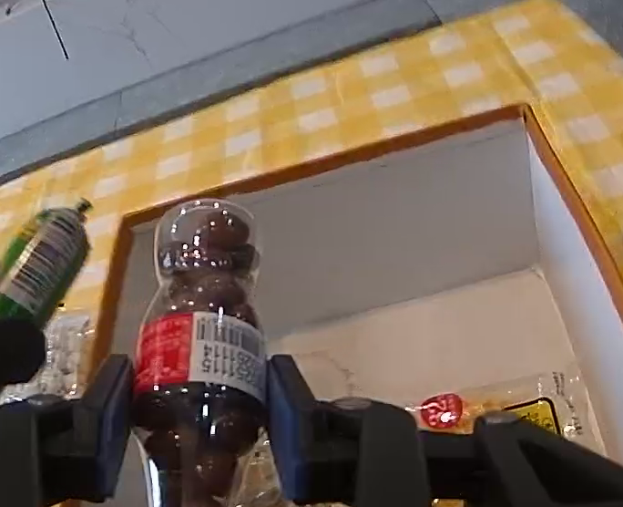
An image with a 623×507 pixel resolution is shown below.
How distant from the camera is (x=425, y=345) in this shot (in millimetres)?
373

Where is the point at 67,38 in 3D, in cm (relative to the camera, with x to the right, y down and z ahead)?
(-58.7, -52.6, 154.0)

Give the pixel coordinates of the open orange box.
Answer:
[566,253]

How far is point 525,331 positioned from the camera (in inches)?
14.14

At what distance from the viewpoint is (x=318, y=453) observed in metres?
0.099

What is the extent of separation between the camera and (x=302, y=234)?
0.358 metres

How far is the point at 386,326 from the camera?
38.9 cm

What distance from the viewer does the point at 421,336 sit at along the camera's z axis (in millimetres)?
379

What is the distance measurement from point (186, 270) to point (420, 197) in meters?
0.215

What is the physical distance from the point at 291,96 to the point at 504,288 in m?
0.297

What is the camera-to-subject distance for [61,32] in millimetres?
1528

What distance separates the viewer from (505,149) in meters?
0.328

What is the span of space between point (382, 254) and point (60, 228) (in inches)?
7.99

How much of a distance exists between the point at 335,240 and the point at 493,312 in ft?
0.324

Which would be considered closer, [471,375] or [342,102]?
[471,375]

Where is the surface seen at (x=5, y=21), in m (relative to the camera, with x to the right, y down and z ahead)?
(-0.739, -0.568, 1.484)

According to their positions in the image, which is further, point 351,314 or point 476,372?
point 351,314
